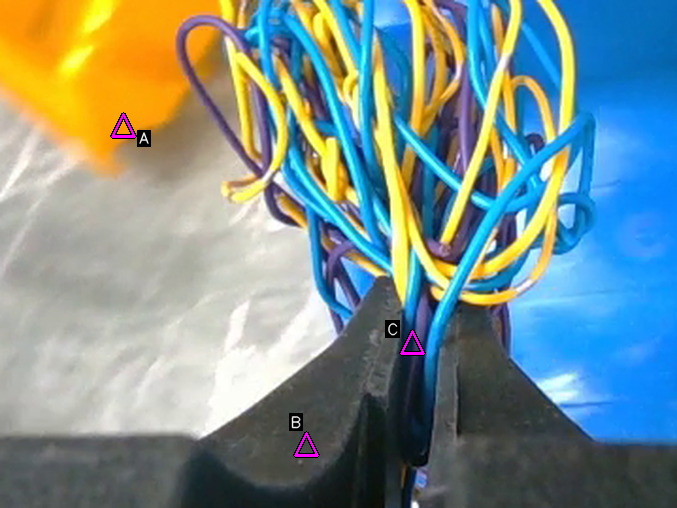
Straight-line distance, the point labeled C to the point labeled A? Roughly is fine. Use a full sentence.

The point labeled A lies at a distance from the point labeled C of about 291 mm.

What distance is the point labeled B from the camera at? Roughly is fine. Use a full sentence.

Measured from the camera, the point labeled B is 78 mm away.

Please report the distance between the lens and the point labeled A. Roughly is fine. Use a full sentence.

The depth at the point labeled A is 374 mm.

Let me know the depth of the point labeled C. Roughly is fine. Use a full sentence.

The depth at the point labeled C is 111 mm.

